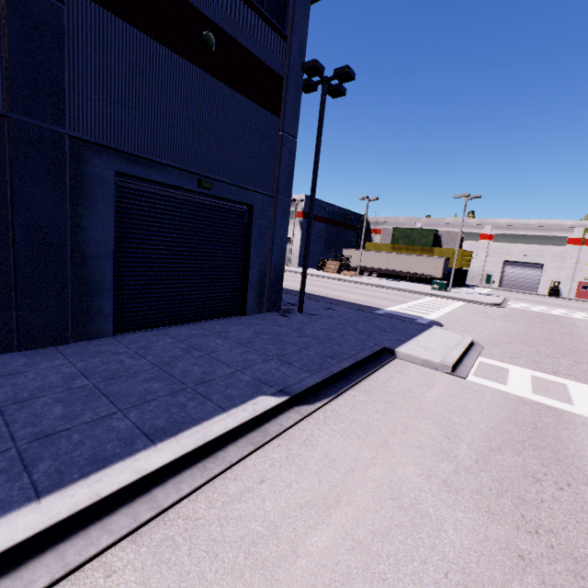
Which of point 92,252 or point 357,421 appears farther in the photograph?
point 92,252

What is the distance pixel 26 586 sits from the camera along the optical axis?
2.53 metres

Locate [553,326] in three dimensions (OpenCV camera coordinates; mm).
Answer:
(16277, 2045, 18438)

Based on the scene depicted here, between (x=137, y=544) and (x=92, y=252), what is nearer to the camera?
(x=137, y=544)

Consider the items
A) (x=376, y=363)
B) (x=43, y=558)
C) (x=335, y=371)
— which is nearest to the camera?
(x=43, y=558)

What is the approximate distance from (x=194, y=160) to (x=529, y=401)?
11.5 metres

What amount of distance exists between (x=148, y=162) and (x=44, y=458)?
24.0ft

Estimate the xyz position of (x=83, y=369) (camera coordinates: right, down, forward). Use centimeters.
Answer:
(-433, 156, 604)

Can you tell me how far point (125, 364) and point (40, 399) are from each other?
1686 mm

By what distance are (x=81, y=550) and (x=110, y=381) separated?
3291mm

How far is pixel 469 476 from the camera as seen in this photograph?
4.52 metres

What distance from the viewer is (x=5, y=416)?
172 inches

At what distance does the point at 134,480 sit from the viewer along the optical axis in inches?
137

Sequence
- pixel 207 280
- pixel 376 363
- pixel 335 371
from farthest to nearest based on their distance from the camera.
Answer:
pixel 207 280, pixel 376 363, pixel 335 371

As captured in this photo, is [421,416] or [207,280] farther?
[207,280]

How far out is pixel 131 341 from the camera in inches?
310

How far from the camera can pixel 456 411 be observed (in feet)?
21.3

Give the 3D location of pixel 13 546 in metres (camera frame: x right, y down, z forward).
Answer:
(-2.53, 2.28, 2.65)

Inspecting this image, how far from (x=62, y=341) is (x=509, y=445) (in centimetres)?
990

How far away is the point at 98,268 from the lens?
302 inches

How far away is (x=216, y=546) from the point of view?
310 cm

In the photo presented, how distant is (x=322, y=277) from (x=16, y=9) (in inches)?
1211

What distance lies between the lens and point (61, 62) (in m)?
6.25
